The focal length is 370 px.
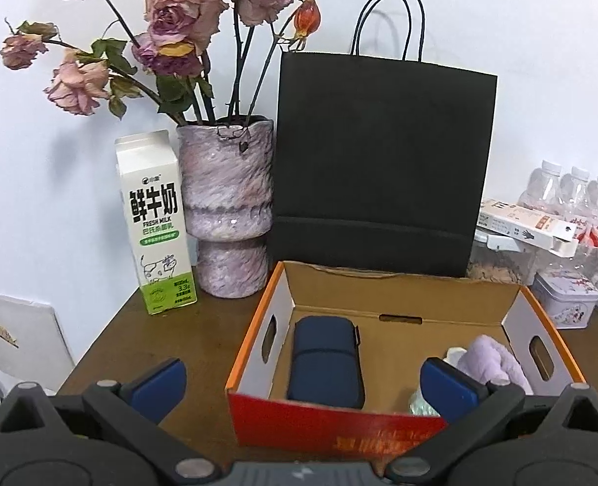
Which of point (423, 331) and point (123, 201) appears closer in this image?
point (123, 201)

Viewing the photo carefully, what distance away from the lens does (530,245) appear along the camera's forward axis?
0.411 meters

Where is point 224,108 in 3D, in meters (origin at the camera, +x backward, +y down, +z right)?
(-0.480, -0.187, -0.102)

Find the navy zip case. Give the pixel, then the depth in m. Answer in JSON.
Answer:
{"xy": [324, 365], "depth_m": 0.343}

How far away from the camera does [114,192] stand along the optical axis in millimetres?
582

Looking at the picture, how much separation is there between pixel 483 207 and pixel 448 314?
155 mm

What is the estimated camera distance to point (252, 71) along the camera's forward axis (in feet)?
1.584

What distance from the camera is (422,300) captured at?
1.474 ft

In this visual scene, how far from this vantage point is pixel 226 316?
0.465 m

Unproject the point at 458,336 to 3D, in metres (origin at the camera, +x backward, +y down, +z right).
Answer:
(-0.430, 0.118, 0.205)

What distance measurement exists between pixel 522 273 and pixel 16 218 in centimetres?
95.3

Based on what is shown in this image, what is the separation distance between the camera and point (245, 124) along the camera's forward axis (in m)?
0.406

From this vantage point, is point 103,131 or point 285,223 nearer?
point 285,223

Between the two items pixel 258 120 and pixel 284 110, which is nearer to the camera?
pixel 284 110

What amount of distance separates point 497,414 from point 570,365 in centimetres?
31.0

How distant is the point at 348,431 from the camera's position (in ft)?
0.833

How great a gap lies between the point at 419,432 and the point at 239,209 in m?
0.318

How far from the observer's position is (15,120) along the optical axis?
0.539 m
